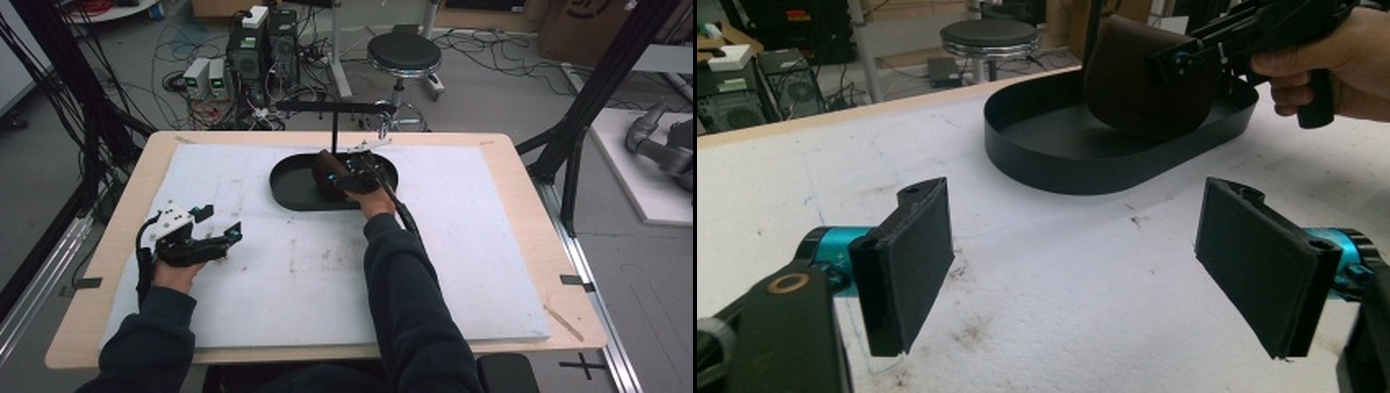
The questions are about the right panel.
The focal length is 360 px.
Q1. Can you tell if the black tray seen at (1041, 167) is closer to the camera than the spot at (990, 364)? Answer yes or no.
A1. No.

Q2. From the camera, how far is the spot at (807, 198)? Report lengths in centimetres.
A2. 24 cm.

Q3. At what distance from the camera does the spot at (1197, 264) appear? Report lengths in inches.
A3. 8 in.

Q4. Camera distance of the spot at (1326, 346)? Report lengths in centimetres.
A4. 17 cm.

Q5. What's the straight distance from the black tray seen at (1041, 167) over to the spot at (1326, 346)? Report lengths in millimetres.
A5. 187 mm.

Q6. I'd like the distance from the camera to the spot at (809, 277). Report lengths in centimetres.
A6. 6 cm.

